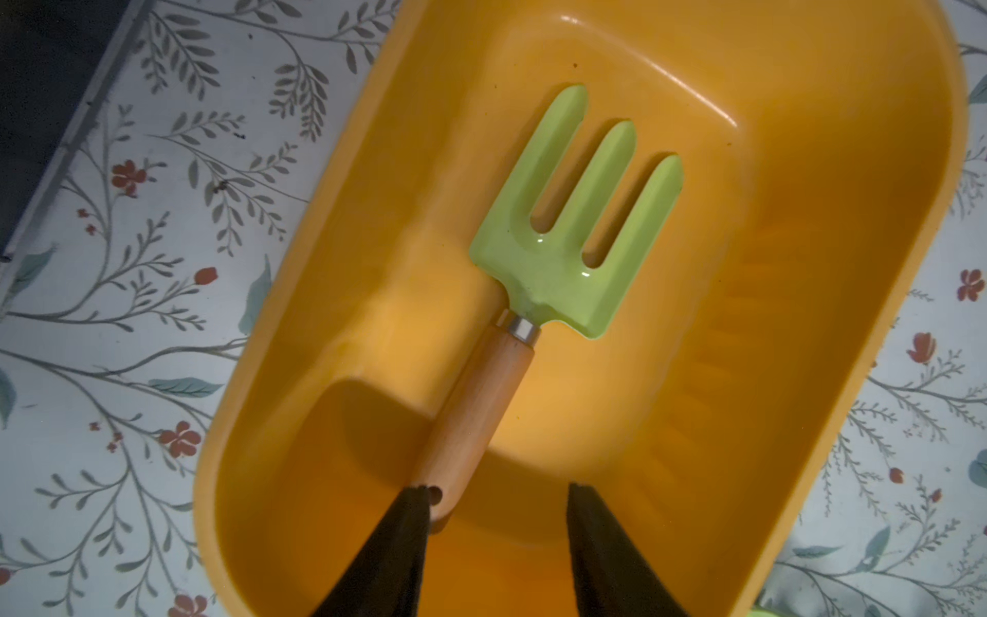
[request] Estimate how much forward motion is left before the fingertips draw even with the storage box at pixel column 855, row 268. Reply in plain English.
[reply] 48 mm ahead.
[request] Along the approach direction, how far must the gripper still advance to reach the hand rake at pixel column 538, row 278? Reply in plain English.
[reply] 80 mm in the pointing direction.
[request] How far laterally do the gripper fingers have to travel to be aligned with the storage box at pixel column 855, row 268? Reply in plain English.
[reply] Around 124 mm right.
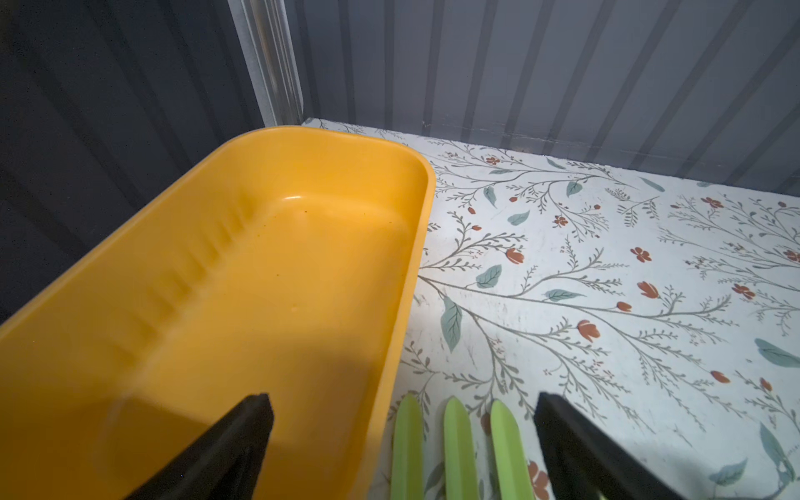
[request] Estimate how much forward motion is left before the fingertips draw even with the storage box at pixel column 411, row 269. Reply in plain English.
[reply] 63 mm ahead.
[request] How far laterally do the gripper fingers have to travel to be aligned with the storage box at pixel column 411, row 269? Reply in plain English.
[reply] Around 7 mm right.
